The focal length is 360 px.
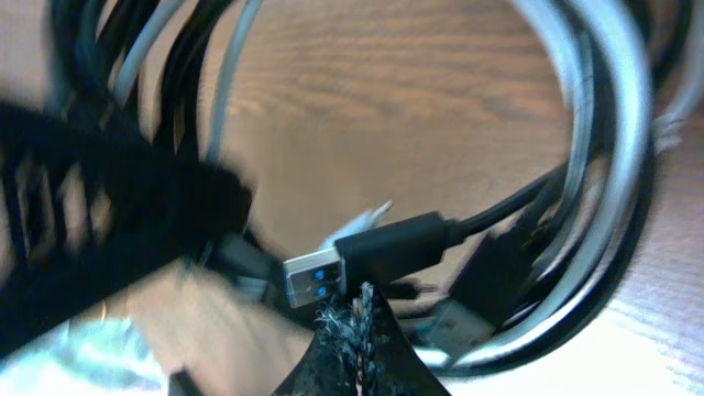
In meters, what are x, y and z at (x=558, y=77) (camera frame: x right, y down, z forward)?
(0.105, -0.060, 0.178)

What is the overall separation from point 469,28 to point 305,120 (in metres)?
0.17

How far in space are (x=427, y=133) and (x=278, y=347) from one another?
254 mm

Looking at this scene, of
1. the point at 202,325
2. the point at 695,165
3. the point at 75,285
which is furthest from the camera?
the point at 202,325

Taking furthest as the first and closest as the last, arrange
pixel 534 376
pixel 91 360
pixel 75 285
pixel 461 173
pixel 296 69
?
1. pixel 91 360
2. pixel 296 69
3. pixel 461 173
4. pixel 534 376
5. pixel 75 285

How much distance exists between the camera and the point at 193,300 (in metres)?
0.51

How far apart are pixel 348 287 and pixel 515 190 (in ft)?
0.46

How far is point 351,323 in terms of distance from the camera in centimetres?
7.3

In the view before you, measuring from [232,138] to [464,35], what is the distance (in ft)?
1.00

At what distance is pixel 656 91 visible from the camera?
149 mm

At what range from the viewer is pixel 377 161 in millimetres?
265

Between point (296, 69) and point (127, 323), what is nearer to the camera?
point (296, 69)

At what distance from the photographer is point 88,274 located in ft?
0.20

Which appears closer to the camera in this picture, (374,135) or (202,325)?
(374,135)

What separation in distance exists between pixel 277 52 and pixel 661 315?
0.36 metres

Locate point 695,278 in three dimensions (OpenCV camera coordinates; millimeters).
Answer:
(138, 33, 141)

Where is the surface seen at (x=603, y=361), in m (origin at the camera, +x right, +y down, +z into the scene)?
(0.117, 0.076, 0.162)

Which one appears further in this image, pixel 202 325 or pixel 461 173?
pixel 202 325

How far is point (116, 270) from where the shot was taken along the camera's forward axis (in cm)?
6.6

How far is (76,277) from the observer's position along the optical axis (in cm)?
6.1

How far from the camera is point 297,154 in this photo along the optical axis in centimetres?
33.8

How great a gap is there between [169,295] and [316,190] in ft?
1.36

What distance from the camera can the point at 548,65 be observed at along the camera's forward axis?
0.597 feet
